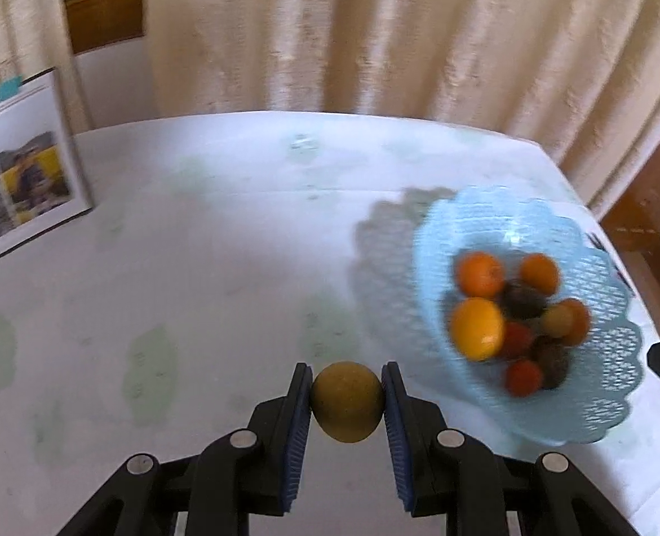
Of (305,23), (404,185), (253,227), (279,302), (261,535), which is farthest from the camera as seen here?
(305,23)

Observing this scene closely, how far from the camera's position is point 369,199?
317 millimetres

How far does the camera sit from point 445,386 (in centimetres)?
22.0

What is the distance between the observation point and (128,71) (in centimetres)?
50.3

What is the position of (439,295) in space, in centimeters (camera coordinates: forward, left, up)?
(24.3, -8.0, -2.0)

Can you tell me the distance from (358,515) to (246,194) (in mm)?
267

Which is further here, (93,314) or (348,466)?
(93,314)

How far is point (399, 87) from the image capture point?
61.1 centimetres

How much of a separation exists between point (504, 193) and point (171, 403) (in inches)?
12.06

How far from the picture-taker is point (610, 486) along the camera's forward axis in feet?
0.56

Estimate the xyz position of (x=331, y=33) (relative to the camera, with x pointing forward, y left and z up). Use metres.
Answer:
(0.515, 0.003, 0.417)

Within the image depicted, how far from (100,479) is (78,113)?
0.62 meters

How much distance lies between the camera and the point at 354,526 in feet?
0.53

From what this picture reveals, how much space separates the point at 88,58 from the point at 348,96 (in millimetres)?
509

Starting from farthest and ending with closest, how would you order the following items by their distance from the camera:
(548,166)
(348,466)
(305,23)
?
1. (305,23)
2. (548,166)
3. (348,466)

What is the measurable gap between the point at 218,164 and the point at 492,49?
2.017 feet

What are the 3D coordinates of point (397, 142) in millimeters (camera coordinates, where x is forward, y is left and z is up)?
(379, -77, 146)

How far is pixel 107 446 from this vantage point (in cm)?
16.5

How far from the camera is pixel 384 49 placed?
0.46m

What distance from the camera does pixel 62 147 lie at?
0.23 meters

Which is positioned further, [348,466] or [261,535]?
[348,466]

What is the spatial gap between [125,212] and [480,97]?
0.73m

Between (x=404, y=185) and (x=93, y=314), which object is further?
(x=404, y=185)
